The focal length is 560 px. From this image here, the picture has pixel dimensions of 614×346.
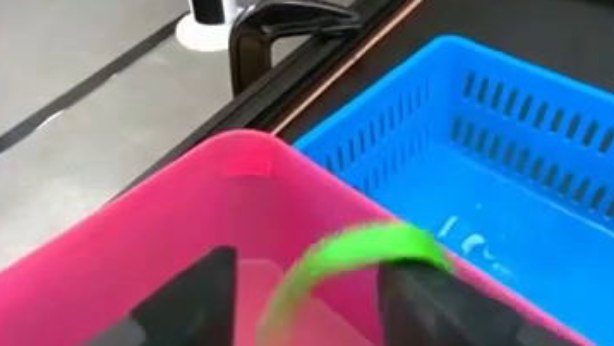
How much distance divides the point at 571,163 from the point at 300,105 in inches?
5.56

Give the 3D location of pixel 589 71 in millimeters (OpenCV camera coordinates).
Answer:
(165, -60, 340)

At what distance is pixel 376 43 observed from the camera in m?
0.367

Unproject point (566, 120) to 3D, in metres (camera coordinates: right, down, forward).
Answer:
(0.109, -0.022, 0.243)

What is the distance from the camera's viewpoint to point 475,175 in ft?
0.902

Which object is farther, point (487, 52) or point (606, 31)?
point (606, 31)

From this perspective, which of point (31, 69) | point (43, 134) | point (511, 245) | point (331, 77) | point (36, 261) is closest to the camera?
point (36, 261)

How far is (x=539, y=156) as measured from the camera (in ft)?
0.851

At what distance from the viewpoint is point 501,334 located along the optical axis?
0.231ft

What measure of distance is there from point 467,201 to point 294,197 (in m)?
0.098

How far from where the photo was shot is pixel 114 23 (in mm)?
1981

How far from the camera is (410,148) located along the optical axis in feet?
0.903

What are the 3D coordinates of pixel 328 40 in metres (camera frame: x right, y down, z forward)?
(0.012, -0.082, 0.345)

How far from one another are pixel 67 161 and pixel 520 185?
139.5 centimetres

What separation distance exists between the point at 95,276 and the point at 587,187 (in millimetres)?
207

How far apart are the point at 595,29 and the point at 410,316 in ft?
1.142

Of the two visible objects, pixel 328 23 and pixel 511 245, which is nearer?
pixel 511 245

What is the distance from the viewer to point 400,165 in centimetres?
27.2

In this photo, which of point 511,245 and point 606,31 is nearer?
point 511,245

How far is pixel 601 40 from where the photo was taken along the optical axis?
36.3 centimetres

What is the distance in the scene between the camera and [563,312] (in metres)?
0.224

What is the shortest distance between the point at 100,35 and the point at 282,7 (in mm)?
1786

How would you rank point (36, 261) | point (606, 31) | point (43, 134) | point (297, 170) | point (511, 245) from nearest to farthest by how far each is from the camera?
point (36, 261), point (297, 170), point (511, 245), point (606, 31), point (43, 134)
